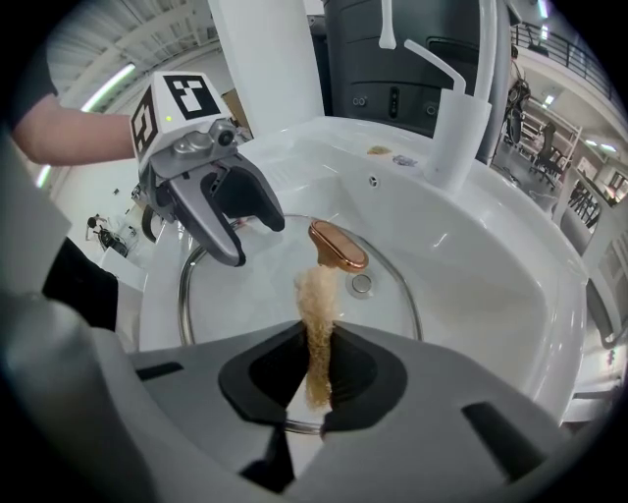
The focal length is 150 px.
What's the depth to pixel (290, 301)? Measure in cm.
Roughly 27.4 cm
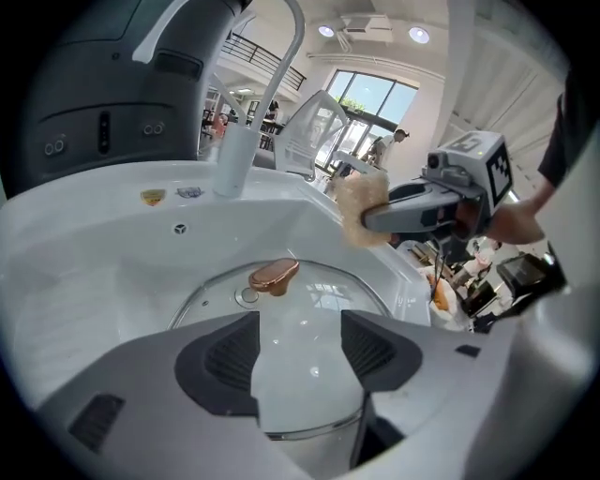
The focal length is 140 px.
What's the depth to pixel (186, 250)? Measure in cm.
Roughly 19.1 cm
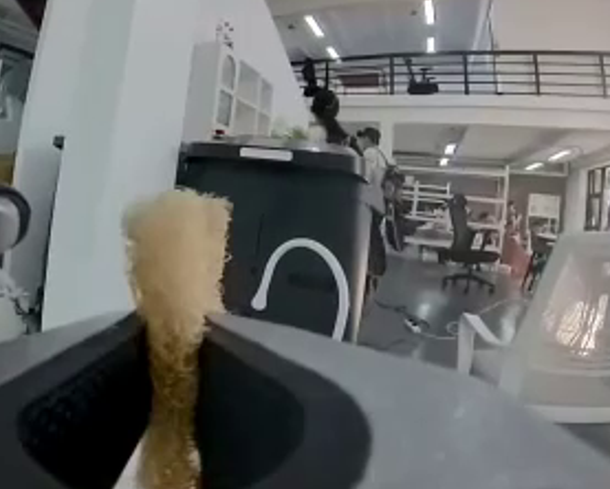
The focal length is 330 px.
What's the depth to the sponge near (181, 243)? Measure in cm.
Roughly 8.9 cm
